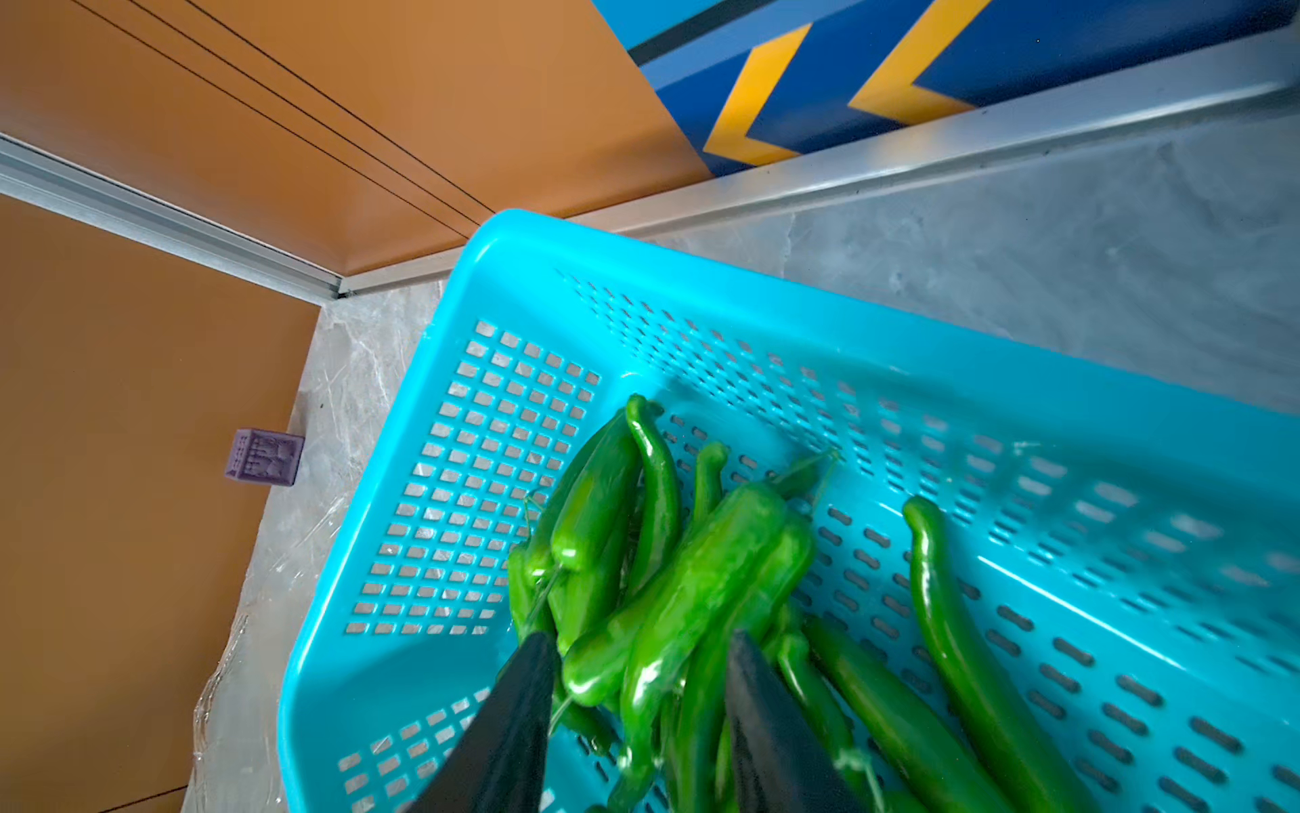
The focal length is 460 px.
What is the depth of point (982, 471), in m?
0.113
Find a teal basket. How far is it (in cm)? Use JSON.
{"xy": [1117, 486], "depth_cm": 8.4}
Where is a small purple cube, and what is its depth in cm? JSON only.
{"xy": [268, 452], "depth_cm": 53.2}
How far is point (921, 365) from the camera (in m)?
0.094
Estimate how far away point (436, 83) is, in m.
0.265
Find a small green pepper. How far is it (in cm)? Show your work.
Location: (932, 760)
Edges: (878, 743), (924, 701)
Apparent size = sqrt((924 - 878)**2 + (743 - 701)**2) = 62 px
Real size ~ 1.9 cm
Depth = focal length * real size / apparent size = 460 * 1.9 / 62 = 14.1 cm
